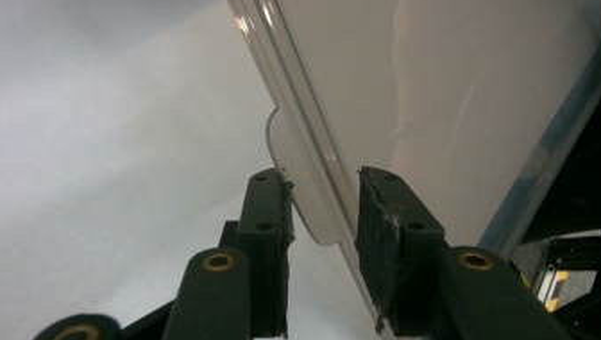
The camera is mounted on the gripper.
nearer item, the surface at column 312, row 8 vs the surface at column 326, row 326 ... the surface at column 326, row 326
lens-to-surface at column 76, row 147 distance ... 4.6 in
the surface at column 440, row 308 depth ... 2.9 in
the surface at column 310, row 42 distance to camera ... 6.5 in
